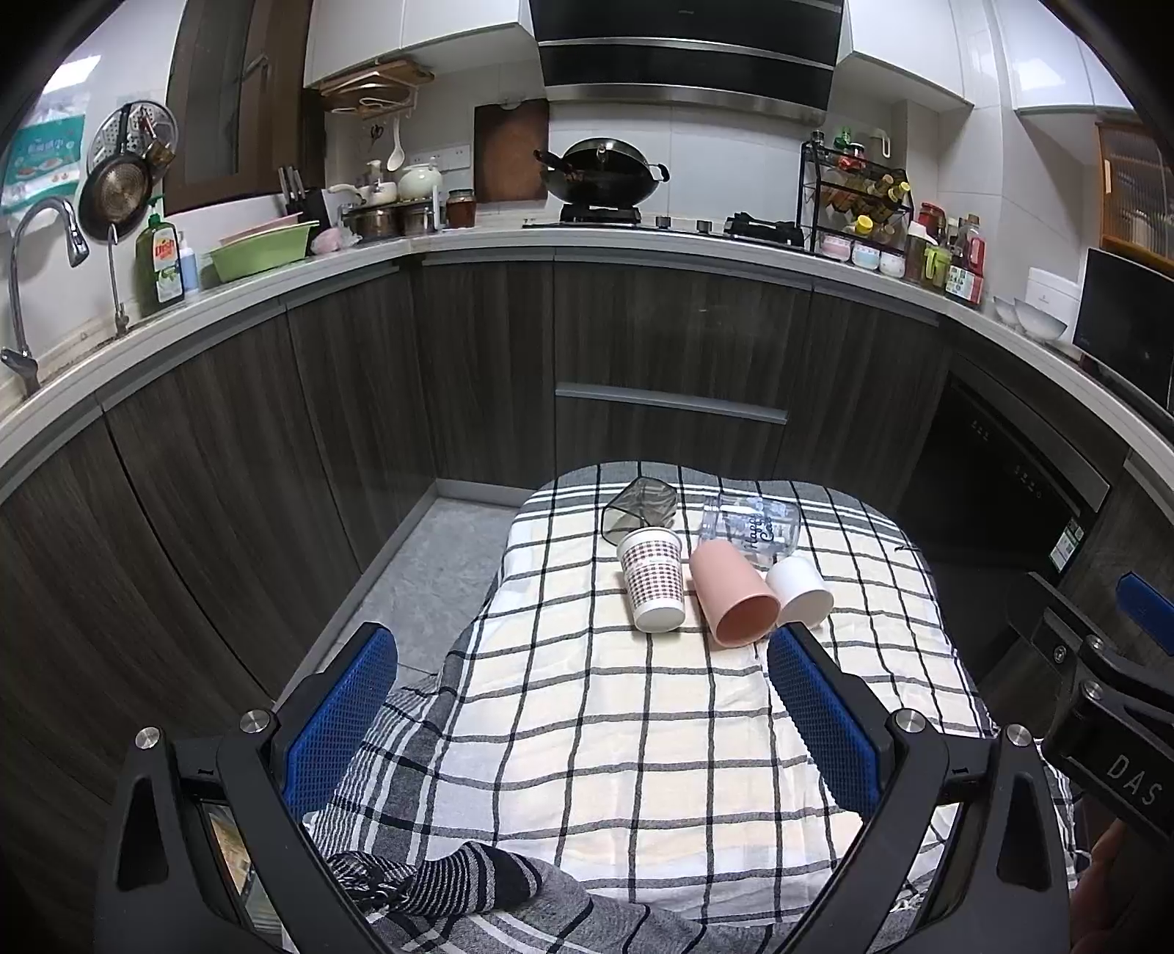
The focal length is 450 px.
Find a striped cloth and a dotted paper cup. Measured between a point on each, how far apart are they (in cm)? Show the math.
Striped cloth: pixel (650, 766), depth: about 32.6 cm
Dotted paper cup: pixel (650, 555), depth: about 45.4 cm
Offset across the image: about 16.6 cm
Depth offset = 45.4 - 32.6 = 12.8 cm
Straight-line distance = sqrt(offset across the image^2 + depth offset^2) = sqrt(16.6^2 + 12.8^2) = 21.0 cm
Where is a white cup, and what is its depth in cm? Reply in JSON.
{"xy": [805, 597], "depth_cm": 41.1}
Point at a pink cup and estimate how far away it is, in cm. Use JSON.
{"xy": [748, 594], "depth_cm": 39.5}
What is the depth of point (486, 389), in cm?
115.2
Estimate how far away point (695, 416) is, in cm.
108.0
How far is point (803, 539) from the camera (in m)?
0.57
